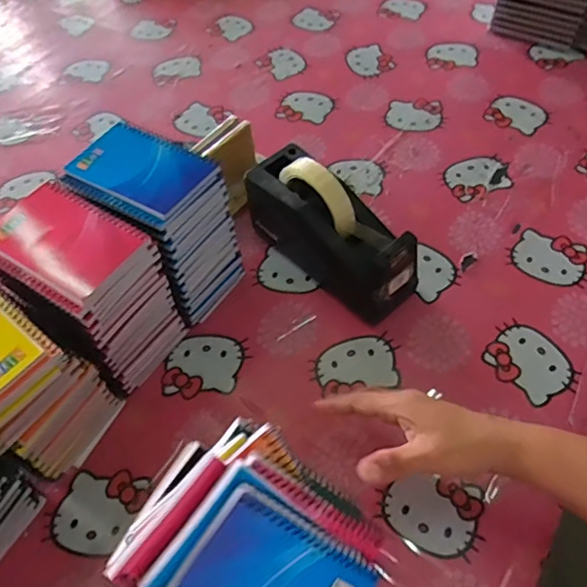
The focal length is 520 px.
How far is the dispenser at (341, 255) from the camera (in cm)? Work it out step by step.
Opposite edges: (250, 170), (411, 294)
Real size ≈ 22.1 cm
Apparent size = √((411 - 250)² + (294 - 170)²) = 203 px
Distance = focal length · real size / apparent size = 520 · 22.1 / 203 = 56.6 cm
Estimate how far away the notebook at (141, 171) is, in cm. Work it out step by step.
Opposite edges: (64, 170), (216, 166)
Real size ≈ 14.6 cm
Apparent size = √((216 - 64)² + (170 - 166)²) = 152 px
Distance = focal length · real size / apparent size = 520 · 14.6 / 152 = 49.9 cm
